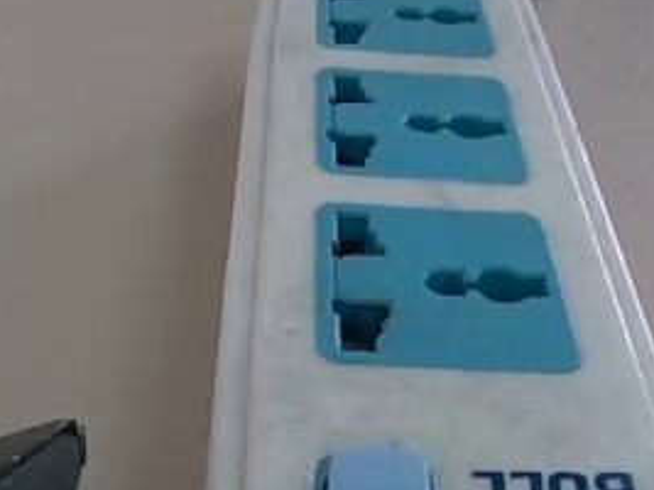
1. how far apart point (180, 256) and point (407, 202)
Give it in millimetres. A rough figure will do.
67 millimeters
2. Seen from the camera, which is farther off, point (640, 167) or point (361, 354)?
Point (640, 167)
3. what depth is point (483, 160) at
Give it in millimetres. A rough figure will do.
145 millimeters
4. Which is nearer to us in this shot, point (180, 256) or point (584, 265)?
Point (584, 265)
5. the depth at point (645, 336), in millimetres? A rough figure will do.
121 millimeters
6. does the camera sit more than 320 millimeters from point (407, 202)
No
